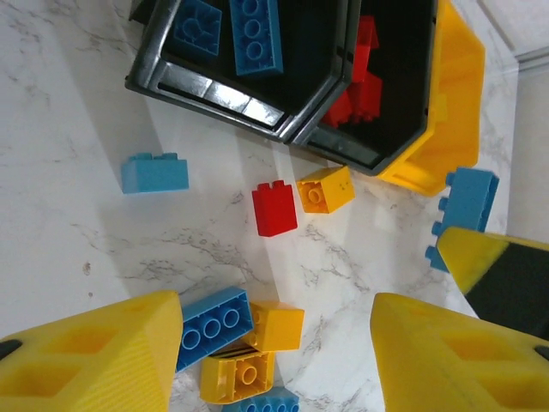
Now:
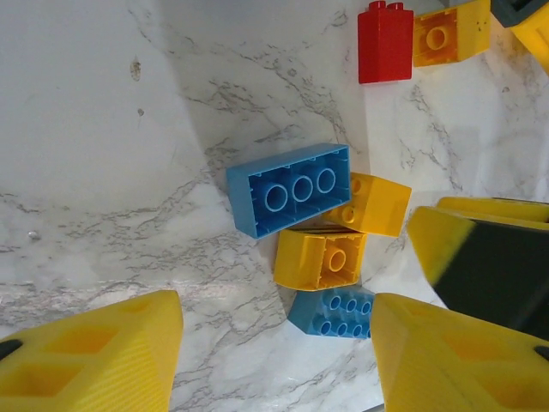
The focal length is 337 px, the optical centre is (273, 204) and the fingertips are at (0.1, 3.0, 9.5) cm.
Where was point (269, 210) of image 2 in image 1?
[186, 349]
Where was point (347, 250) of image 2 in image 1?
[258, 365]
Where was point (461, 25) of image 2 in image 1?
[325, 190]
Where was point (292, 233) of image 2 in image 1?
[210, 359]
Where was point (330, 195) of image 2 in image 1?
[237, 327]
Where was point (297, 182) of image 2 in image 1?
[207, 324]
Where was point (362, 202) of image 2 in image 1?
[262, 329]
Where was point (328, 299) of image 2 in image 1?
[245, 407]
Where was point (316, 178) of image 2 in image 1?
[223, 318]
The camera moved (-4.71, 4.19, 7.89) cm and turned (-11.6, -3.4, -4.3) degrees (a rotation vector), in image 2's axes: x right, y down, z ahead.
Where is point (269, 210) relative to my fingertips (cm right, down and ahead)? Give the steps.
Match in image 1: (186, 349)
Lens distortion: small
With the camera's turn undone = (186, 349) rotated by (11.6, 3.4, 4.3) degrees = (204, 267)
Parallax in x = 204 − 269 = -65 px
Pixels from centre = 204 − 273 = -69 px
Depth = (focal length × move right − pixels from centre × move ahead) ÷ parallax = (337 × (-4.71) − (-69) × 7.89) ÷ (-65) = (-1587.27 − (-544.41)) ÷ (-65) = -1042.86 ÷ (-65) = 16.0 cm
Right of the camera = (x − centre x) × depth ÷ focal length = (269 − 273) × 16.0 ÷ 337 = -0.2 cm
Down from the camera = (y − centre y) × depth ÷ focal length = (210 − 204) × 16.0 ÷ 337 = 0.3 cm
From the fingertips = (right, down, depth) − fingertips = (-0.2, 0.3, 16.0) − (0.1, 3.0, 9.5) = (-0.3, -2.7, 6.5) cm
Between the fingers? no
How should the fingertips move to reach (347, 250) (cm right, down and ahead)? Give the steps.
Match in image 1: (258, 365)
Lens distortion: small
With the camera's turn undone = (258, 365) rotated by (11.6, 3.4, 4.3) degrees = (270, 287)
Parallax in x = 270 − 347 = -77 px
Pixels from centre = 270 − 273 = -3 px
Depth = (focal length × move right − pixels from centre × move ahead) ÷ parallax = (337 × (-4.71) − (-3) × 7.89) ÷ (-77) = (-1587.27 − (-23.67)) ÷ (-77) = -1563.6 ÷ (-77) = 20.3 cm
Right of the camera = (x − centre x) × depth ÷ focal length = (347 − 273) × 20.3 ÷ 337 = 4.5 cm
Down from the camera = (y − centre y) × depth ÷ focal length = (250 − 204) × 20.3 ÷ 337 = 2.8 cm
From the fingertips = (right, down, depth) − fingertips = (4.5, 2.8, 20.3) − (0.1, 3.0, 9.5) = (4.4, -0.2, 10.8) cm
Between the fingers? no
